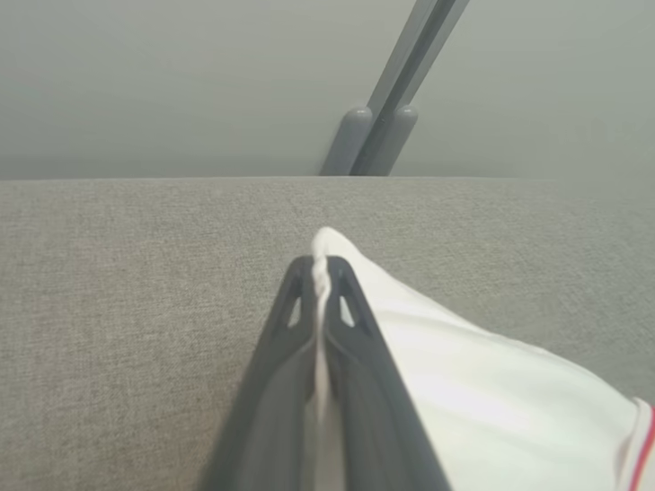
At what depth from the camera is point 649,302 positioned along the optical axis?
286 millimetres

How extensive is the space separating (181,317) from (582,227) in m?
0.292

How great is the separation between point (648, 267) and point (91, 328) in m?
0.359

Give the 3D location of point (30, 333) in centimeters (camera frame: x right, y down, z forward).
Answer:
(-9.7, 2.9, 14.2)

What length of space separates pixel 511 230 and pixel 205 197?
0.622 feet

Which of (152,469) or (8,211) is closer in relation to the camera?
(152,469)

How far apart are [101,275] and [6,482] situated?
7.2 centimetres

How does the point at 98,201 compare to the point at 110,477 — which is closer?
the point at 110,477

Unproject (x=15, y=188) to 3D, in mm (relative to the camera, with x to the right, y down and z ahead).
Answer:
(-127, -23, 177)

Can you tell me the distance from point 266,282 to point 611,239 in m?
0.278

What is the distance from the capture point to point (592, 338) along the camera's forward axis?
23.9 centimetres

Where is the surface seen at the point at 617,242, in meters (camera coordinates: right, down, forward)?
(0.218, -0.002, 0.326)

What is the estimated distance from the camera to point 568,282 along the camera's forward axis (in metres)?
0.264

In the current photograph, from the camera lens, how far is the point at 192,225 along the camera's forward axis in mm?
195

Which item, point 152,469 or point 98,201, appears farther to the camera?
point 98,201

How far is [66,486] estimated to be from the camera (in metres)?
0.120

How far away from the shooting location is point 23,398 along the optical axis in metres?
0.130

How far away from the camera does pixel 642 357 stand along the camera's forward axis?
0.245 metres

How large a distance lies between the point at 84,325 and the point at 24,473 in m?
0.047

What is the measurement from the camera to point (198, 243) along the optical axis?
18.9 cm

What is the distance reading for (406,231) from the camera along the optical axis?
0.242 metres
